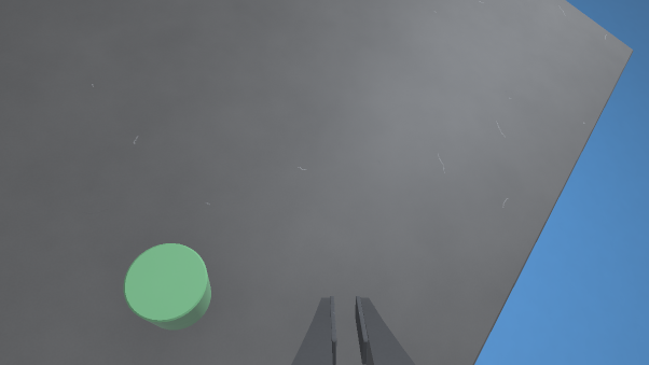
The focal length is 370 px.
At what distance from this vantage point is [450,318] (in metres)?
0.23

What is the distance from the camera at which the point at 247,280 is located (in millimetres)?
211

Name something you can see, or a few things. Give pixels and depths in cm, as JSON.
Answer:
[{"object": "cylinder", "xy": [168, 286], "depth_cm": 15.9}]

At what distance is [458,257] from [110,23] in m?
0.29

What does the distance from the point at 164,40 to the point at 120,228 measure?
0.461ft

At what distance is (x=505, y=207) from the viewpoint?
0.27 meters

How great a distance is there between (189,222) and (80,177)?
66 mm

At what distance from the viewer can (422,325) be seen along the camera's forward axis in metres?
0.22

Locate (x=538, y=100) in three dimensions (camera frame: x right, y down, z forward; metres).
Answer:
(0.194, -0.074, 0.334)

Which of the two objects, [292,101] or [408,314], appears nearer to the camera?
[408,314]

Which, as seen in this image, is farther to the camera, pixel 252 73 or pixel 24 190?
pixel 252 73

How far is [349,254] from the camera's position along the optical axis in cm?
23.1

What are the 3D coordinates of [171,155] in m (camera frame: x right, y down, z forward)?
(-0.094, -0.017, 0.232)

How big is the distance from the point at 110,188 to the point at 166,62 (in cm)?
9.8

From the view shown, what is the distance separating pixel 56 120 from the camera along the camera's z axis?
22.5 centimetres

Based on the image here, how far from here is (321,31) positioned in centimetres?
30.7

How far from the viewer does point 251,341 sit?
0.651 feet
